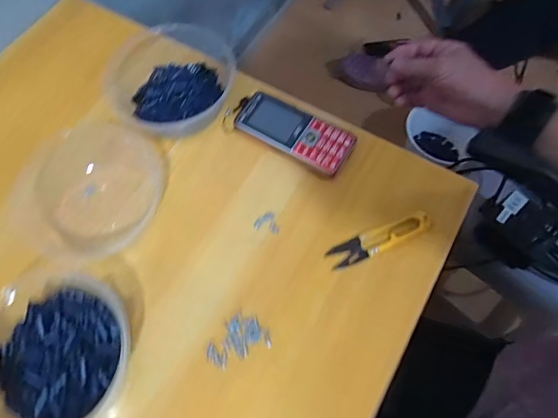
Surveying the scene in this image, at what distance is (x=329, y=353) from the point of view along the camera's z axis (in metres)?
0.412

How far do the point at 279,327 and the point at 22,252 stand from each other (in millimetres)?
266

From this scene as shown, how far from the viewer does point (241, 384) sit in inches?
15.53

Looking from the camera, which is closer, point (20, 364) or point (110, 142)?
point (20, 364)

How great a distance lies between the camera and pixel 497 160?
48.1 cm

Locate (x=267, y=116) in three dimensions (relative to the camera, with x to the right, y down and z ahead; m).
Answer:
(-0.014, -0.105, 0.466)

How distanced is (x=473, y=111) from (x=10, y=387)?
535 millimetres

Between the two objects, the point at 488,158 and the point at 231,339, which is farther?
the point at 488,158

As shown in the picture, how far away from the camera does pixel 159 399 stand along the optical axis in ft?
1.245

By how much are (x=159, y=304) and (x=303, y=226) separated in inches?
6.31

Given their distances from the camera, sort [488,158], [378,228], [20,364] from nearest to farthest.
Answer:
1. [20,364]
2. [378,228]
3. [488,158]

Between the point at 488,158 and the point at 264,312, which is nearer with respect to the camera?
the point at 264,312

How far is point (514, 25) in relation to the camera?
2.580 feet

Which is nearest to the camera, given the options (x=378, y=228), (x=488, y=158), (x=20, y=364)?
(x=20, y=364)

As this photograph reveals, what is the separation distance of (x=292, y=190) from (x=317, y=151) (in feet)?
0.163

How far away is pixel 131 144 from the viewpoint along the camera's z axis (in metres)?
0.447

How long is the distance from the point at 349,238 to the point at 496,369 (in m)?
0.181

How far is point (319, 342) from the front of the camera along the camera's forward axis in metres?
0.415

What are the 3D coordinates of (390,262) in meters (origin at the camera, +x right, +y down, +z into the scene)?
(0.106, 0.049, 0.434)

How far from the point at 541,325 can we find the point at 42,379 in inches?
24.90

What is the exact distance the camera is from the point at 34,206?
41.7 cm

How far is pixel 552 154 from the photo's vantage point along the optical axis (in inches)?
18.23

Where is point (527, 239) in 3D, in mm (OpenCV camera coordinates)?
(320, 35, 600)
